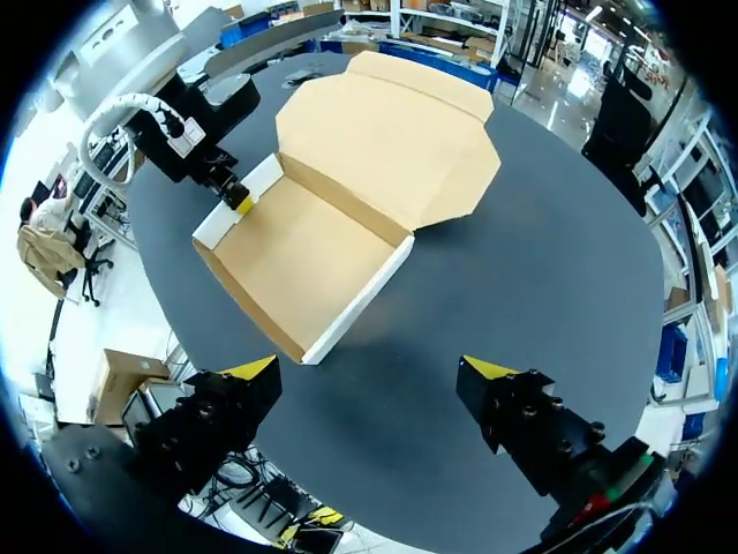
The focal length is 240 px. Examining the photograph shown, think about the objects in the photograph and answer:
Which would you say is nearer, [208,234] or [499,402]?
[499,402]

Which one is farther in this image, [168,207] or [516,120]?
[516,120]

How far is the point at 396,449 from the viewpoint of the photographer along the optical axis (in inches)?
7.03

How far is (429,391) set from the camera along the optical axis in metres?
0.197

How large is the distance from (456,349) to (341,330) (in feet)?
0.348

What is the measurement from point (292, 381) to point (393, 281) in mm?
138

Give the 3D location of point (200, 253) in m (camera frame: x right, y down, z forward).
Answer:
(-0.188, -0.027, 0.218)

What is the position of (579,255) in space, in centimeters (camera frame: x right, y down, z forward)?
(28.0, -2.9, 23.7)

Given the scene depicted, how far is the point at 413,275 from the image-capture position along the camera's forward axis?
9.33 inches

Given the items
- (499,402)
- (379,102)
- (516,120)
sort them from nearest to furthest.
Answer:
(499,402) < (379,102) < (516,120)

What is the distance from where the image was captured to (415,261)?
0.242 m

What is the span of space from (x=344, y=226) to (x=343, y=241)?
0.061 ft

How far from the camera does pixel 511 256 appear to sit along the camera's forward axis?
0.786ft

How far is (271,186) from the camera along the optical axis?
0.286 m

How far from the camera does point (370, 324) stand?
0.726 ft

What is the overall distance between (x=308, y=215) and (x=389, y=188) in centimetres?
10.1

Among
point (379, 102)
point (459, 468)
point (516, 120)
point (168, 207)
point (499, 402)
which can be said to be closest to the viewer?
point (499, 402)

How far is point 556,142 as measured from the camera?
0.322 meters

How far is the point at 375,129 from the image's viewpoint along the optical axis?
0.224m

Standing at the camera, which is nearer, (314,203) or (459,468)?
(459,468)

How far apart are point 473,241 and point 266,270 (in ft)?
0.741

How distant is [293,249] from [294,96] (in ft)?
0.712

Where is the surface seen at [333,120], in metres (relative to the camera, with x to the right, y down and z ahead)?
(-0.044, -0.181, 0.237)
